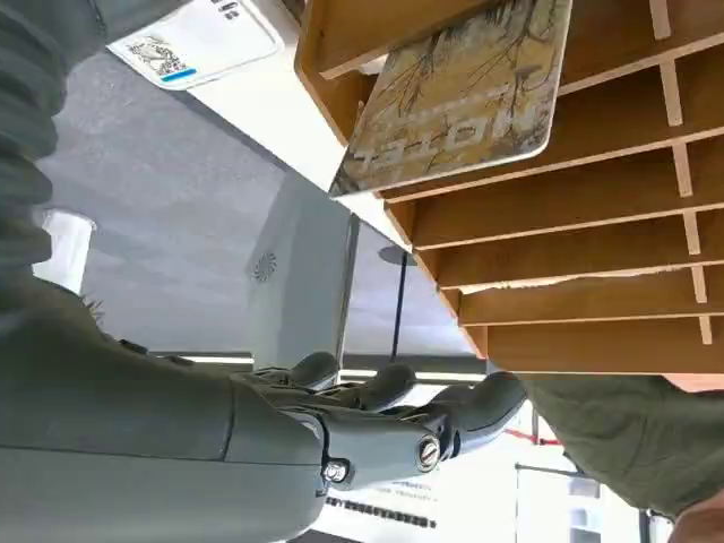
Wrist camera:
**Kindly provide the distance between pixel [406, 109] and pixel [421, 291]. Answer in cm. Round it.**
307 centimetres

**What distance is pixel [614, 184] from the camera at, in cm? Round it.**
16 centimetres

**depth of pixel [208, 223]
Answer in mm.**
2523 millimetres

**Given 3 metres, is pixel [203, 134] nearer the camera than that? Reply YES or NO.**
YES

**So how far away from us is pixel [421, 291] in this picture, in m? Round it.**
3.16 metres

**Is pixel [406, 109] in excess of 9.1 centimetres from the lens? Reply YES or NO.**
YES

